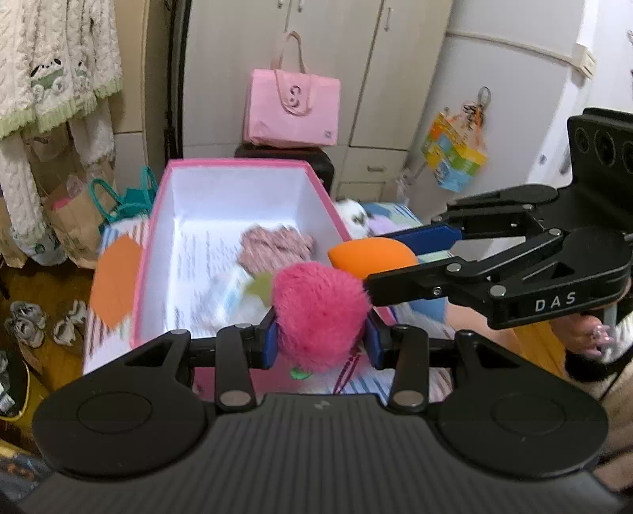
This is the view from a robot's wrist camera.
How far back from the lens is the point at (x=193, y=345)? Use a full sentence.
Answer:
The z-distance from the camera to the point at (x=193, y=345) is 94 mm.
How far does the camera sit from the point at (x=281, y=320)? Use a full sentence.
Answer:
The distance from the camera to the point at (x=281, y=320) is 131 mm.
Which is nearer to the camera, would you say: the point at (x=522, y=207) or the point at (x=527, y=389)? Use a full sentence.
Answer:
When the point at (x=522, y=207) and the point at (x=527, y=389) are compared by distance to the camera, the closer is the point at (x=527, y=389).
In this picture, how far from the camera is the point at (x=131, y=391)? Use a full sentence.
Answer:
The estimated depth of the point at (x=131, y=391) from the camera is 51 mm.
